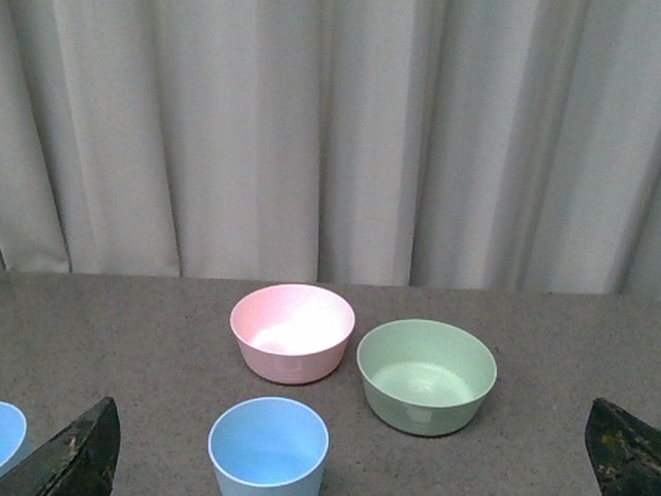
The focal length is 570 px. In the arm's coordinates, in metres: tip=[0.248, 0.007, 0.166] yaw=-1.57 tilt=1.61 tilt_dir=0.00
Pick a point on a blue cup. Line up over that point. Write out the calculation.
Blue cup: pixel (270, 442)
Going straight down, the gripper lands: below the picture
Offset right in the picture ≈ -0.033 m
Offset up in the picture ≈ 0.235 m
Picture right, in the arm's axes = (cos(yaw), sin(yaw)) = (cos(-1.57), sin(-1.57)) = (0.001, -1.000)
Picture up, in the arm's axes = (-sin(yaw), cos(yaw)) = (1.000, 0.001)
Move = offset right · picture right + offset up · picture up = -0.033 · (0.001, -1.000) + 0.235 · (1.000, 0.001) = (0.235, 0.033) m
Target = tip + move = (0.248, 0.007) + (0.235, 0.033) = (0.483, 0.040) m
Length of the move = √(0.235² + 0.033²) = 0.237 m
Lined up already (within 0.02 m)? 0.237 ≥ 0.02, so no
